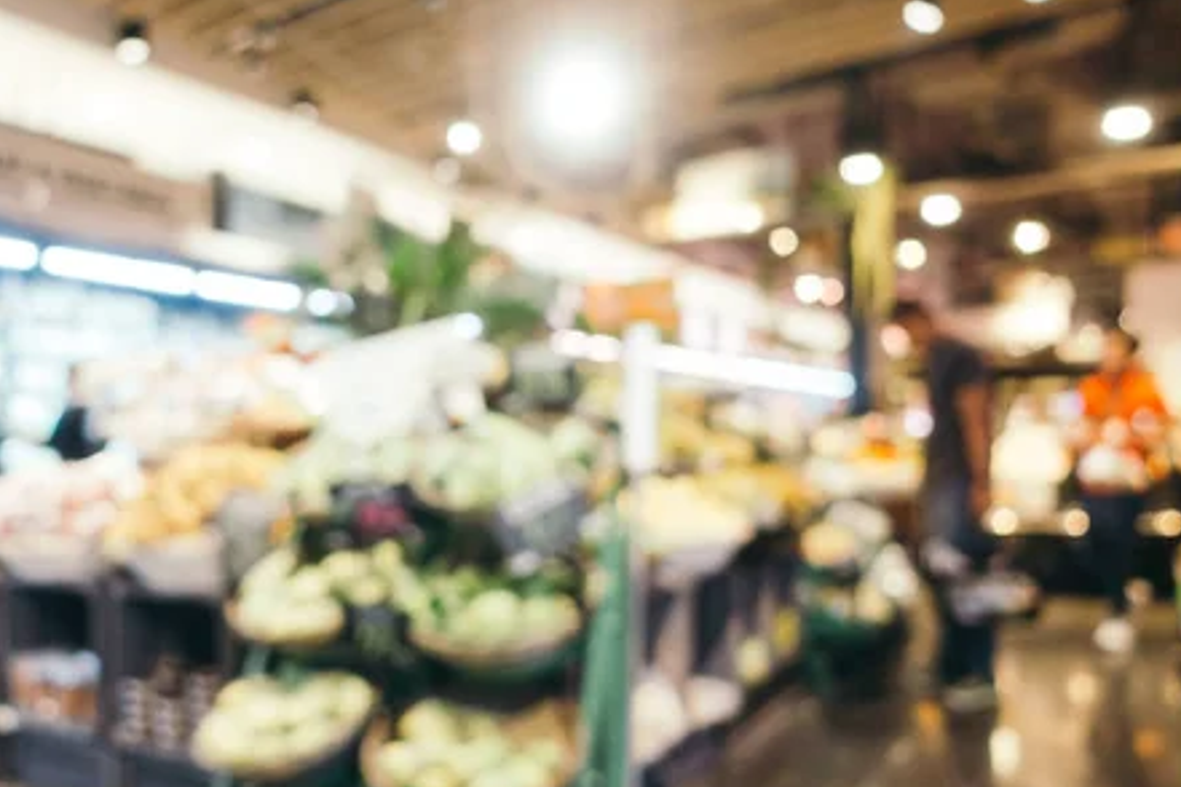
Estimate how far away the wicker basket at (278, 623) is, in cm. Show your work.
Edges: (230, 626), (345, 623)
Actual span ≈ 34.2 cm
Span in pixels = √((345 − 230)² + (626 − 623)²) = 115 px
Focal length ≈ 1050 px
Distance from the camera = focal length × actual span / span in pixels = 1050 × 34.2 / 115 = 312.3 cm
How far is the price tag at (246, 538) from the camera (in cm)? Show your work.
Edges: (285, 499), (221, 564)
Actual span ≈ 31.0 cm
Span in pixels = √((285 − 221)² + (564 − 499)²) = 91 px
Distance from the camera = focal length × actual span / span in pixels = 1050 × 31.0 / 91 = 357.7 cm
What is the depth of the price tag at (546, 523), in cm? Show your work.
Edges: (495, 518), (583, 518)
Actual span ≈ 23.8 cm
Span in pixels = 583 − 495 = 88 px
Distance from the camera = focal length × actual span / span in pixels = 1050 × 23.8 / 88 = 284.0 cm
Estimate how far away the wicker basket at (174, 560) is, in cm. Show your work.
Edges: (123, 563), (223, 563)
Actual span ≈ 34.7 cm
Span in pixels = 223 − 123 = 100 px
Distance from the camera = focal length × actual span / span in pixels = 1050 × 34.7 / 100 = 364.4 cm
